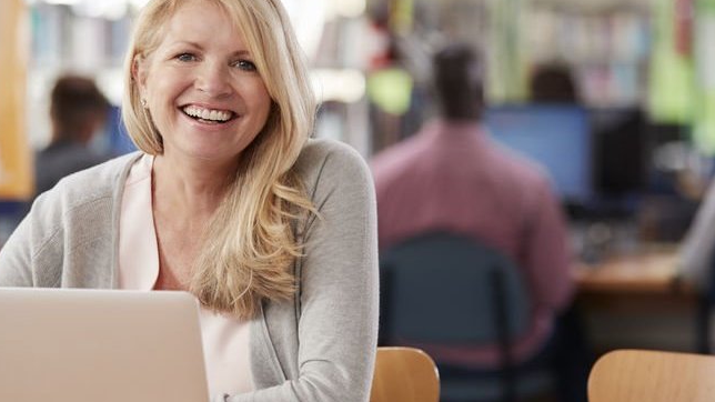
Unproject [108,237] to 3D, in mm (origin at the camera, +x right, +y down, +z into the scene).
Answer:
(-342, 49, 1742)

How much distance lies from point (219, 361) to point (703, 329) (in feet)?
8.49

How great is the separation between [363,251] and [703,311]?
2.51 meters

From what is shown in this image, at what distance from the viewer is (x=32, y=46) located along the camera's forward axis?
505cm

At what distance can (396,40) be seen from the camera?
4.81 meters

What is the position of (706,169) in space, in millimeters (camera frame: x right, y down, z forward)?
(1804, -163, 6670)

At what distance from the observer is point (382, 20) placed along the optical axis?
4.82 m

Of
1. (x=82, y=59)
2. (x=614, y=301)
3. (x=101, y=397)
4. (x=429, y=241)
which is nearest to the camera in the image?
(x=101, y=397)

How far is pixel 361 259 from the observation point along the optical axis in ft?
5.44

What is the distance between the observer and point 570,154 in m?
4.33

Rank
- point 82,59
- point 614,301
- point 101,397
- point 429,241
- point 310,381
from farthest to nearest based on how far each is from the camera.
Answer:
point 82,59
point 614,301
point 429,241
point 310,381
point 101,397

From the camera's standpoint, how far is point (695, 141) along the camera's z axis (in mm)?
9490

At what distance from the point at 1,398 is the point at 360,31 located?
3667 mm

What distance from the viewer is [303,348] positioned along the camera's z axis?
161 centimetres

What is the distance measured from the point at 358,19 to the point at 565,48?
5.08m

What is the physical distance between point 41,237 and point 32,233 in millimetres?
17

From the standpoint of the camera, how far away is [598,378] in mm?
1749

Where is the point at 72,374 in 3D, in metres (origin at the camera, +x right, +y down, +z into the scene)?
(-0.28, 0.17, 1.26)

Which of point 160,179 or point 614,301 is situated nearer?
point 160,179

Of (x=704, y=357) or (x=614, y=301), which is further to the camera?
(x=614, y=301)

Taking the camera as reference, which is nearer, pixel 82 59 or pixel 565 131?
pixel 565 131

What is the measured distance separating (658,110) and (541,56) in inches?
40.4

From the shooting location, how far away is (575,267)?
4.00 meters
